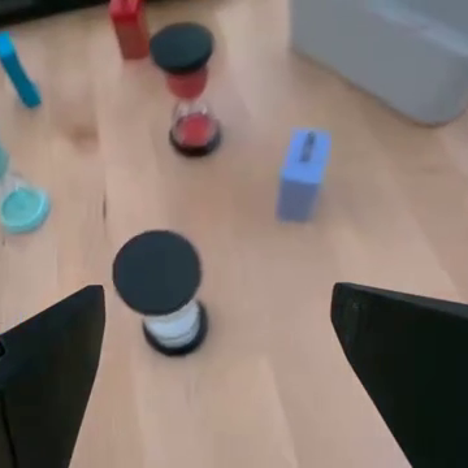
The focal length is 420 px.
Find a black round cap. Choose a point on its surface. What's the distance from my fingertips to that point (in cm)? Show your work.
Where the fingertips would meet: at (225, 304), depth: about 10.9 cm
Black round cap: at (155, 261), depth: about 21.9 cm
Ahead = object depth - fingertip depth = 21.9 - 10.9 = 11.0 cm
Right of the fingertips: about -2.5 cm
Down from the fingertips: about -0.3 cm
Total distance = sqrt(ahead^2 + right^2 + down^2) = sqrt(11.0^2 + (-2.5)^2 + (-0.3)^2) = 11.3 cm
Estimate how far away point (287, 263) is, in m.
0.318
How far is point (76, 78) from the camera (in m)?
0.442
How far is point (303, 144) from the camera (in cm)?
30.0
